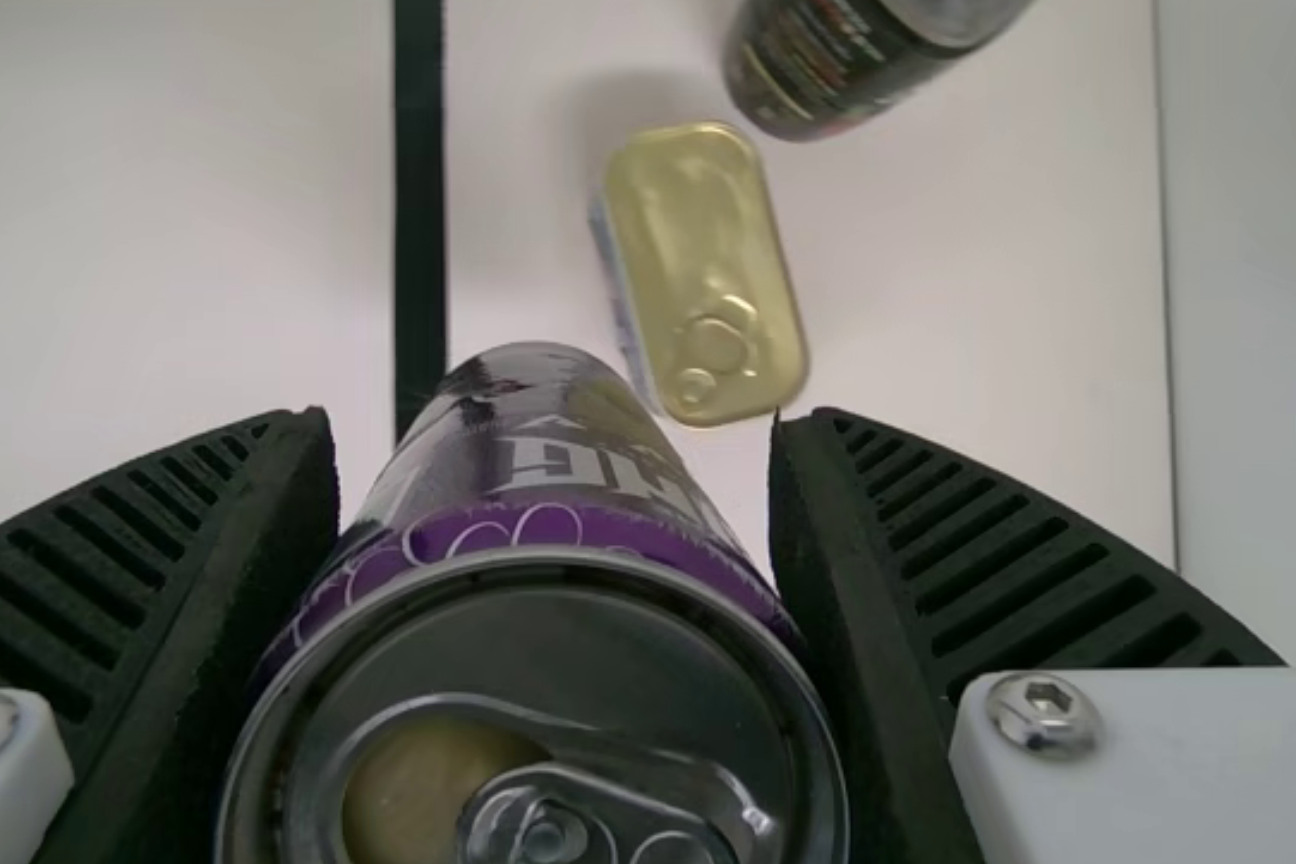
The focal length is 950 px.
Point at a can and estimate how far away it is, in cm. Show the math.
Pixel: (537, 728)
Edge pixels: (274, 647), (794, 647)
Size in the image = 794 - 274 = 520 px
Actual size: about 4.6 cm
Depth = focal length * actual size / size in the image = 950 * 4.6 / 520 = 8.4 cm
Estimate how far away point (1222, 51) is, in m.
0.371
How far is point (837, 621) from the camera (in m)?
0.084
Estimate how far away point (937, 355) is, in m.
0.378
